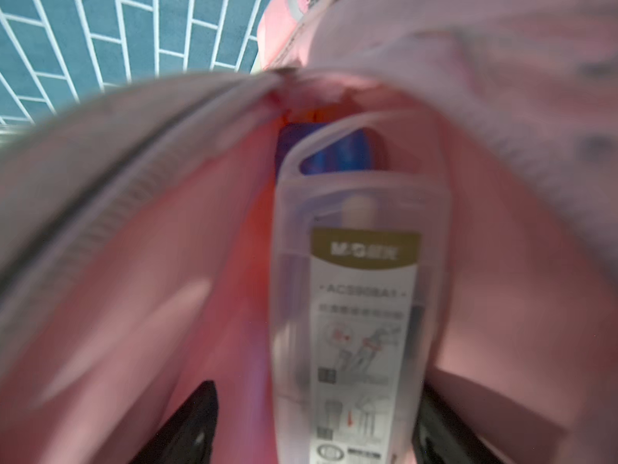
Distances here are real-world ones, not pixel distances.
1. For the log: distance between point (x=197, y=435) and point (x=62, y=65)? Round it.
0.56 m
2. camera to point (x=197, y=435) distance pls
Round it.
0.07 m
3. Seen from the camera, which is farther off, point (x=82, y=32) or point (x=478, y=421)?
Point (x=82, y=32)
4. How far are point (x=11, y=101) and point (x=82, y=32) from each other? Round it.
0.21 m
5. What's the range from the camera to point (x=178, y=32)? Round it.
0.40 m
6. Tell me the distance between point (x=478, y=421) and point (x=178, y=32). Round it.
0.52 m
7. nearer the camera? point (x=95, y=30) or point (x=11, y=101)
Point (x=95, y=30)
